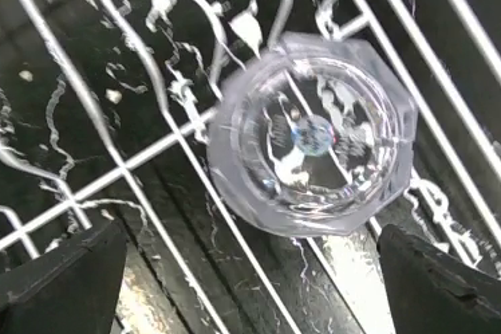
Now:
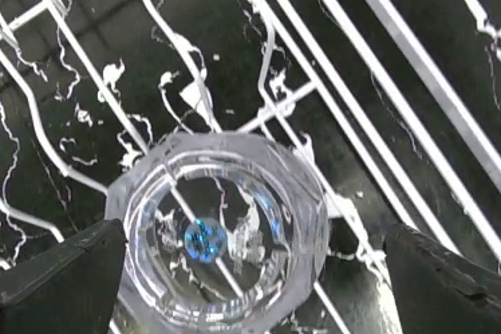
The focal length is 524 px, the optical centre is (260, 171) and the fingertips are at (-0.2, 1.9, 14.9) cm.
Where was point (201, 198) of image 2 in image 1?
[312, 97]
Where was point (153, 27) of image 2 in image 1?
out of view
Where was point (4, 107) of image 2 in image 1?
[49, 31]
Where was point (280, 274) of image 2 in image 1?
[383, 167]
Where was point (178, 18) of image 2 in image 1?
out of view
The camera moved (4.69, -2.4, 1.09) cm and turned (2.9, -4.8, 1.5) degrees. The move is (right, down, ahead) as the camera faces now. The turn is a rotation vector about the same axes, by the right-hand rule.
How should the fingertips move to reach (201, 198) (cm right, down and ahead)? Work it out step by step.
In image 1: (312, 97)
Lens distortion: small
Corrected for the turn = (312, 97) rotated by (-2.9, 4.8, -1.5) degrees = (355, 121)
Shift in x = 355 - 201 = 154 px
Pixels from centre = 355 - 260 = 95 px
Depth = (focal length * move right - pixels from centre * move ahead) / shift = (524 * 4.69 - 95 * 1.09) / 154 = (2457.56 - 103.55) / 154 = 2354.01 / 154 = 15.3 cm
Right of the camera = (x - centre x) * depth / focal length = (201 - 260) * 15.3 / 524 = -1.7 cm
Down from the camera = (y - centre y) * depth / focal length = (198 - 171) * 15.3 / 524 = 0.8 cm
From the fingertips = (right, down, depth) - fingertips = (-1.7, 0.8, 15.3) - (-0.2, 1.9, 14.9) = (-1.5, -1.1, 0.4) cm
Between the fingers? maybe
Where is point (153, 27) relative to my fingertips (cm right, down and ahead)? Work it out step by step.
In image 1: out of view, so can't triangulate
Estimated depth ~ 27.5 cm
Right of the camera = (x - centre x) * depth / focal length = (153 - 260) * 27.5 / 524 = -5.6 cm
Down from the camera = (y - centre y) * depth / focal length = (27 - 171) * 27.5 / 524 = -7.6 cm
From the fingertips = (right, down, depth) - fingertips = (-5.6, -7.6, 27.5) - (-0.2, 1.9, 14.9) = (-5.4, -9.5, 12.6) cm
Between the fingers? no
